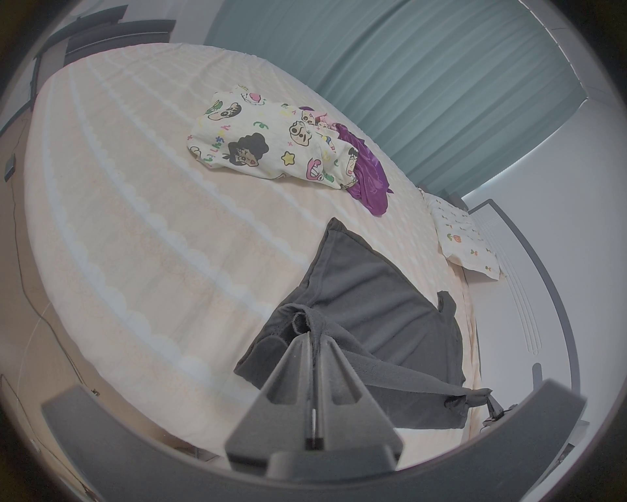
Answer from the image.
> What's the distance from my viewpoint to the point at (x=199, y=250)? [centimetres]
14
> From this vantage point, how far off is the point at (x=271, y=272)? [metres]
0.18
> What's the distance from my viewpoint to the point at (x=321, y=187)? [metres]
0.31
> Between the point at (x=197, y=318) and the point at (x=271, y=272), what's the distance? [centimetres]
9
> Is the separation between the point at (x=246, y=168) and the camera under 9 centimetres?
no
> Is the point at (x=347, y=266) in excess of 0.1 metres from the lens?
yes
